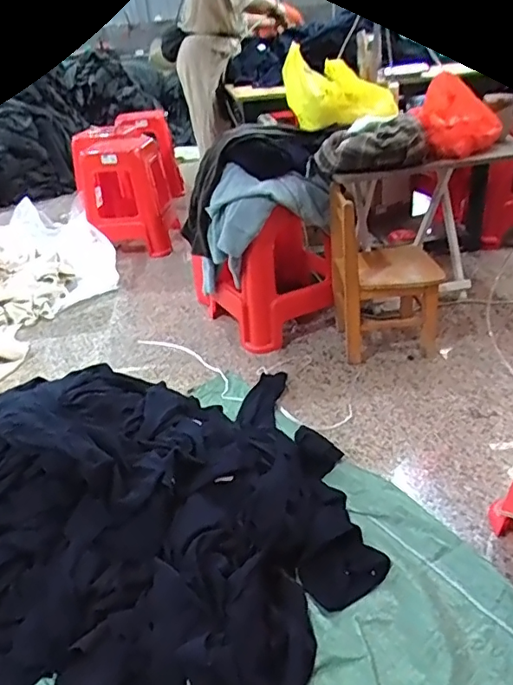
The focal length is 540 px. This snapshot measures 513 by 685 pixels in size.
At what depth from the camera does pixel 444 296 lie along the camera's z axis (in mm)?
1960

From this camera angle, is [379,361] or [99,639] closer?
[99,639]

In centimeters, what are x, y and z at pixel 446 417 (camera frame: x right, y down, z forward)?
(49.2, 19.4, 140.4)

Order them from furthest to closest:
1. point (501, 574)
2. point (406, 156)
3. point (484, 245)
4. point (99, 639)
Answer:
point (484, 245)
point (406, 156)
point (501, 574)
point (99, 639)

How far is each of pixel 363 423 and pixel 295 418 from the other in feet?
0.591

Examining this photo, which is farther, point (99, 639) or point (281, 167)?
point (281, 167)

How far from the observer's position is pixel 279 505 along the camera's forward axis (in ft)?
3.521

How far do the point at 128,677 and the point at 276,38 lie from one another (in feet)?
7.621

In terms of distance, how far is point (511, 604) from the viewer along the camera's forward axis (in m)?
0.936

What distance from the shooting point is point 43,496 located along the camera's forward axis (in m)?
0.983

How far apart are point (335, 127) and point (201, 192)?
43.7cm

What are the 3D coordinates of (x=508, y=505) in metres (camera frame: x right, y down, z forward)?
(0.462, 0.298, 0.995)

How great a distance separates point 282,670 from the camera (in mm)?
873

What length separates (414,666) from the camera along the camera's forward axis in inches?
34.93

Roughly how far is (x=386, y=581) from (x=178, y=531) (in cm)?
39.9

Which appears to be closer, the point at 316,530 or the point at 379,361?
the point at 316,530

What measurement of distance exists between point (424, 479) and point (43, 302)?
161.0 centimetres

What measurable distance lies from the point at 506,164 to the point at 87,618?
177.3 centimetres

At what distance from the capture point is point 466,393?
1481 mm

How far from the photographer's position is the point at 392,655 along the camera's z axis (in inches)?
35.58

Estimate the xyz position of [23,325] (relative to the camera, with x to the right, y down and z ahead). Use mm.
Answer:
(-885, -64, 2063)

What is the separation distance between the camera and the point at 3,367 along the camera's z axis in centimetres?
176.8

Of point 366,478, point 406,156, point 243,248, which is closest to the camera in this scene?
point 366,478
